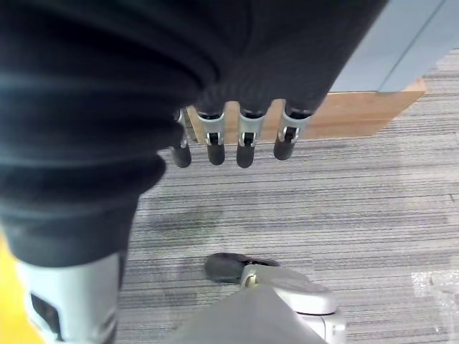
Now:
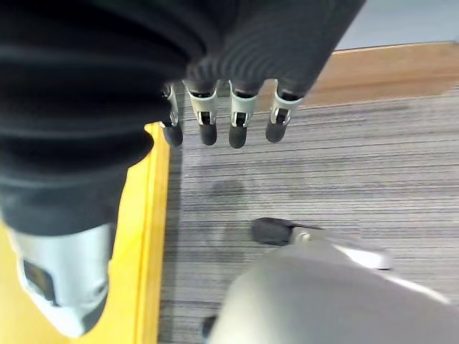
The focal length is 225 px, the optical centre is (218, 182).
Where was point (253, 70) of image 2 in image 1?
on the gripper
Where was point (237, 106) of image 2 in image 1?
moved
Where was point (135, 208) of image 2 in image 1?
hidden
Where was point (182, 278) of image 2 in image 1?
[124, 328]
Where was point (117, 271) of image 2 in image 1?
hidden
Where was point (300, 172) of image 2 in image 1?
[254, 204]
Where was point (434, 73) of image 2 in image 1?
[365, 116]
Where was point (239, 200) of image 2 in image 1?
[193, 234]
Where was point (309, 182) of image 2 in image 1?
[263, 214]
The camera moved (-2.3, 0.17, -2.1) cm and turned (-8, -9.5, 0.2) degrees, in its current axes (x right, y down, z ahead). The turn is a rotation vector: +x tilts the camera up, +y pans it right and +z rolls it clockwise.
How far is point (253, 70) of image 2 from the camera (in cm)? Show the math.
Match in image 1: it moves with the camera, so can't triangulate
Depth by eye ≈ 9.3 cm
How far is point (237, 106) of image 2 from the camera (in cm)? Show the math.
Match in image 1: it moved, so can't triangulate
Depth by eye ≈ 17.8 cm
